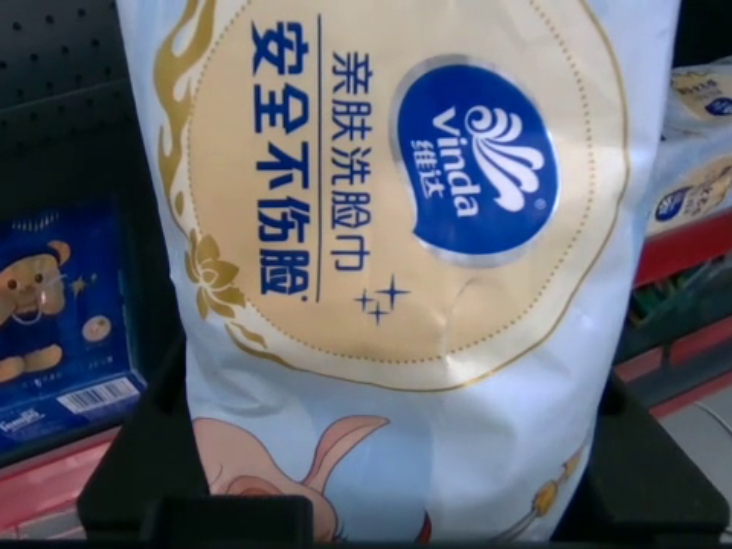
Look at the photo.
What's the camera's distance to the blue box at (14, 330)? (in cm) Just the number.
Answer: 29
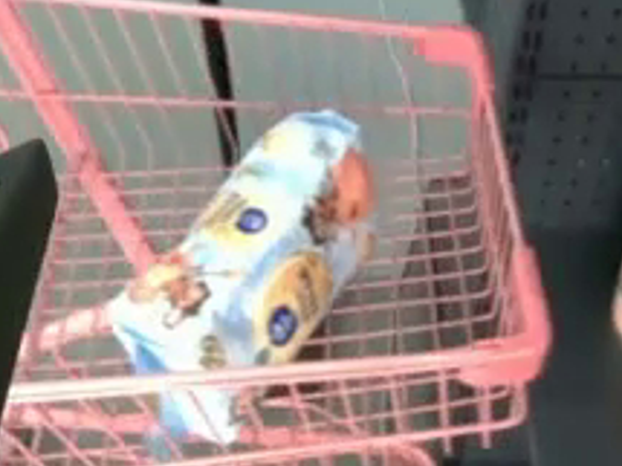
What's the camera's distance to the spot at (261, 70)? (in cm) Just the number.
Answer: 186
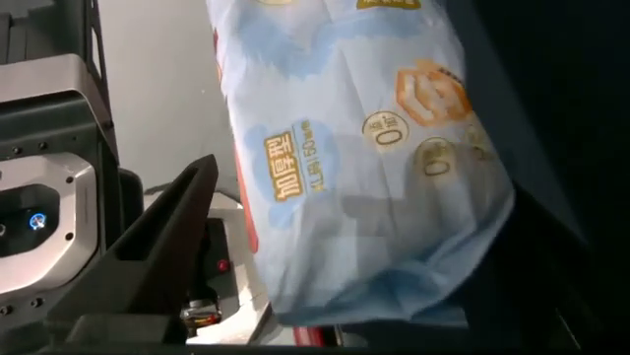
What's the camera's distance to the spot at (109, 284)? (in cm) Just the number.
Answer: 7
